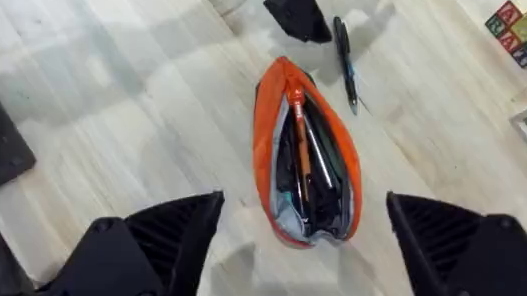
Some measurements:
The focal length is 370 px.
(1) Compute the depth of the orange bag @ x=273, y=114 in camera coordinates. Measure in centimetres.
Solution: About 39.8 cm.
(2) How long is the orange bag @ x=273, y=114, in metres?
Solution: My estimate is 0.208 m.
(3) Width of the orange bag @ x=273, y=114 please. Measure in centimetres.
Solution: Just about 11.1 cm.
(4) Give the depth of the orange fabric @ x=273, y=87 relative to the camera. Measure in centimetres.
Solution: The camera is 41.4 cm from the orange fabric @ x=273, y=87.
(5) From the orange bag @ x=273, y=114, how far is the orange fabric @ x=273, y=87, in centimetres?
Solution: About 3.7 cm apart.
